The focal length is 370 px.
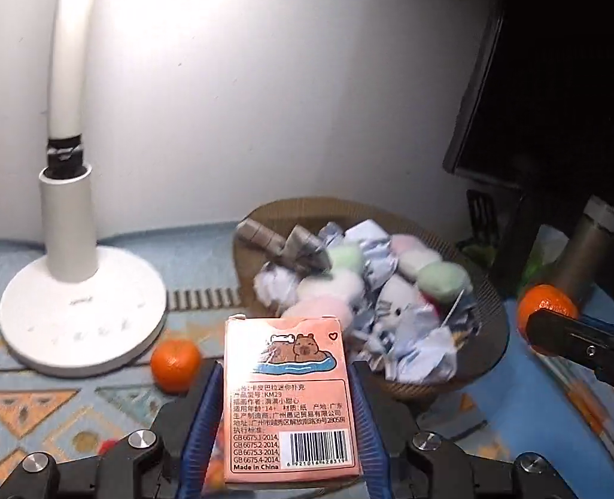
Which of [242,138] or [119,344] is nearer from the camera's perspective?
[119,344]

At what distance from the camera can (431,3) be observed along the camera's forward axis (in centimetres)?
35.0

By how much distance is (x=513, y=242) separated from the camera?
1.465 ft

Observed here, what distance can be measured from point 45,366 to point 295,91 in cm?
34.4

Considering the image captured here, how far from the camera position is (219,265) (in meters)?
0.391

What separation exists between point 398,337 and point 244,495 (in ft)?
0.569

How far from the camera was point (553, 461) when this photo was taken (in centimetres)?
25.7

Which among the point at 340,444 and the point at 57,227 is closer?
the point at 340,444

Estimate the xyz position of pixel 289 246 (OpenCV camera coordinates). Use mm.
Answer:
(-13, -2, 272)

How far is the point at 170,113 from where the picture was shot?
323 millimetres

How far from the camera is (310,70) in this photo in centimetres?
35.4

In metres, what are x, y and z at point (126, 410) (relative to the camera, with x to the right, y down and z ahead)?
(-0.127, 0.113, 0.220)

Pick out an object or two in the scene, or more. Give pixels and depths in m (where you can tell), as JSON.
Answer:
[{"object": "woven basket", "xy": [334, 209], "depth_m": 0.433}, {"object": "white desk lamp", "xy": [82, 319], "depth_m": 0.255}, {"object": "pink card box", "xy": [289, 402], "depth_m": 0.105}, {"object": "monitor", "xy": [586, 55]}, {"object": "mandarin", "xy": [548, 301]}]

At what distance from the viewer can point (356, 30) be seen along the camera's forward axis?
0.345 m

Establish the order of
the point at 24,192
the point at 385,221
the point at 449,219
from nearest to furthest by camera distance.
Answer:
the point at 24,192, the point at 385,221, the point at 449,219

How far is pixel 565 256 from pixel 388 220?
0.297 meters

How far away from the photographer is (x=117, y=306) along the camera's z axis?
279 mm

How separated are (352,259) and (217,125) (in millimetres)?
191
